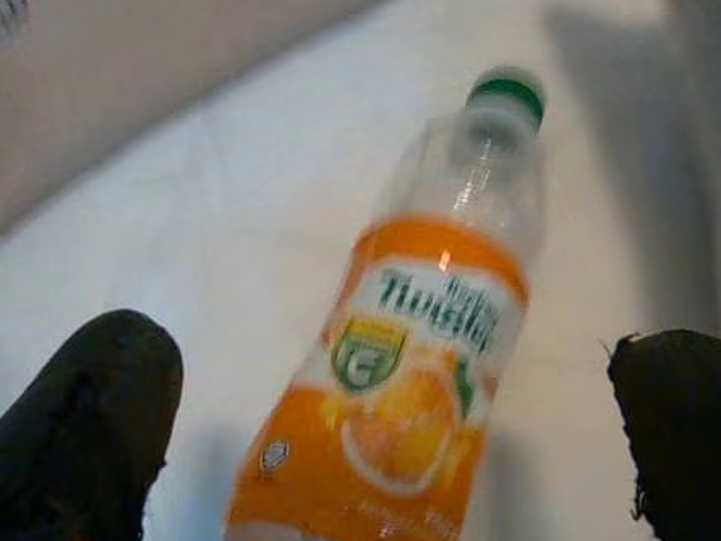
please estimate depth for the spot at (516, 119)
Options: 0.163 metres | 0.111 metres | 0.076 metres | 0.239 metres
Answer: 0.239 metres
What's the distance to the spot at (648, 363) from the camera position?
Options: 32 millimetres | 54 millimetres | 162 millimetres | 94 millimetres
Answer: 94 millimetres
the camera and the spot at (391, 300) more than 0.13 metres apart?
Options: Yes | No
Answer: Yes
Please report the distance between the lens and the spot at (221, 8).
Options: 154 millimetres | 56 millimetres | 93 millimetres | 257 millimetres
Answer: 257 millimetres
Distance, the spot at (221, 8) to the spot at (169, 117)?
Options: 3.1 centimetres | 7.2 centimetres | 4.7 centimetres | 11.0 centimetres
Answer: 4.7 centimetres
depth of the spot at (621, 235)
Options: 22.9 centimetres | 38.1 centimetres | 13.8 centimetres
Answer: 22.9 centimetres
